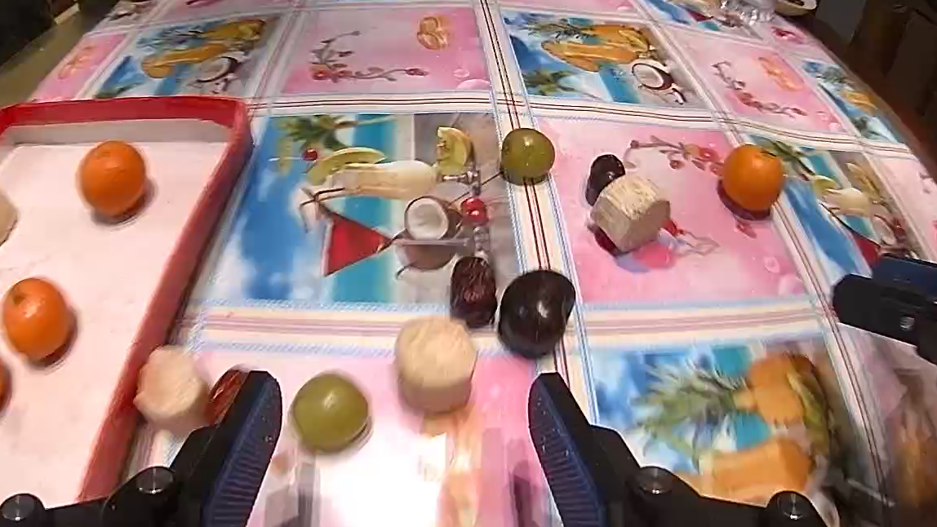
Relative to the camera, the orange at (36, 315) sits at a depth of 0.16 m.
